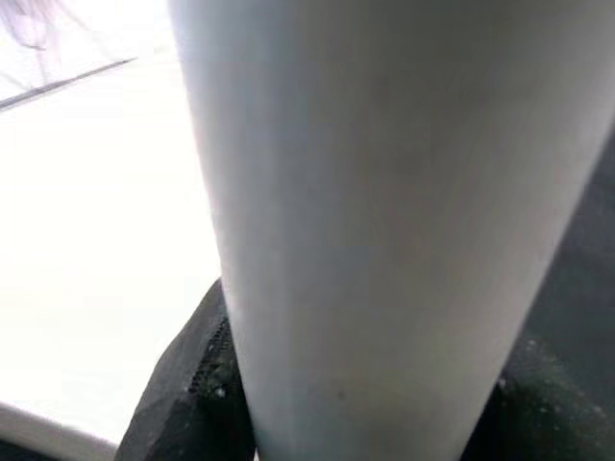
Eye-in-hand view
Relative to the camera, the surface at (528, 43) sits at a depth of 36 mm.
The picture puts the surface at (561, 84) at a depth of 38 mm.
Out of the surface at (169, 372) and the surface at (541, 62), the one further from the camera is the surface at (169, 372).
